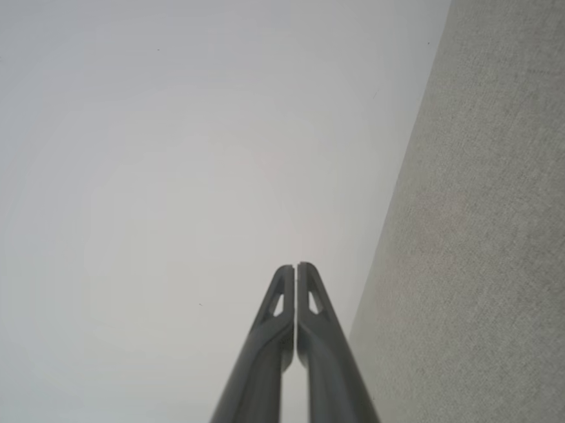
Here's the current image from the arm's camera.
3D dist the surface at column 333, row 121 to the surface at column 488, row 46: 32.3cm
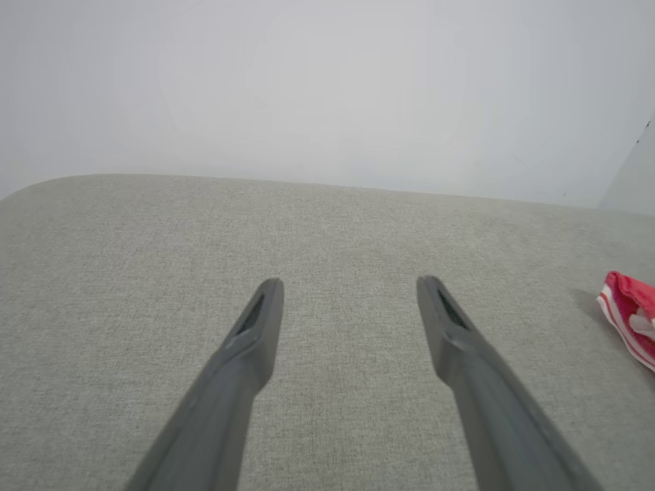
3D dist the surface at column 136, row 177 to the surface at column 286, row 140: 24.7cm
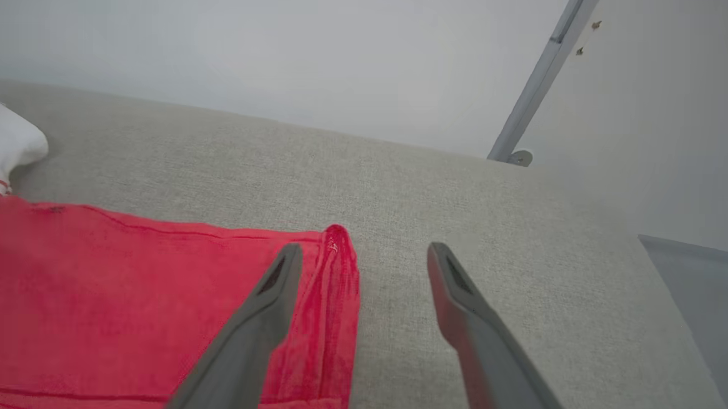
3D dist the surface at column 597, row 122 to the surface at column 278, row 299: 59.4cm
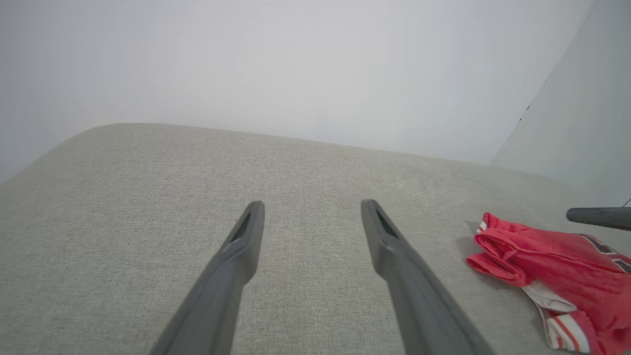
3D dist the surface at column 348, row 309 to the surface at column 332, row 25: 52.6cm
